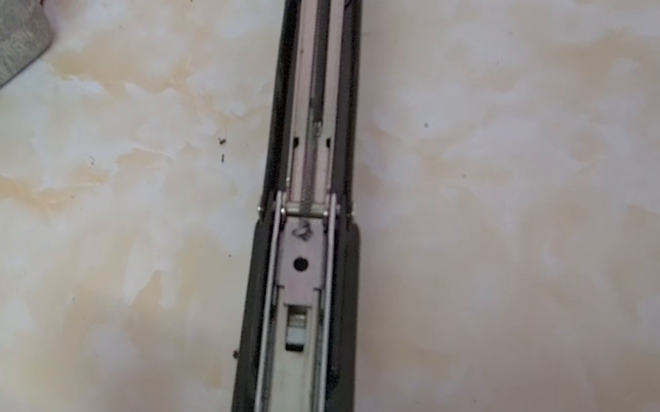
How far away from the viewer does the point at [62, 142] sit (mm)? Approximately 170mm.
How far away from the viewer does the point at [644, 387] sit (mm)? Approximately 144mm.
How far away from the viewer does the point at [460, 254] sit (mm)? Approximately 157mm.
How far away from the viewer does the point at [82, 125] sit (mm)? Approximately 172mm.
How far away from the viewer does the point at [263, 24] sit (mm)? Approximately 188mm.
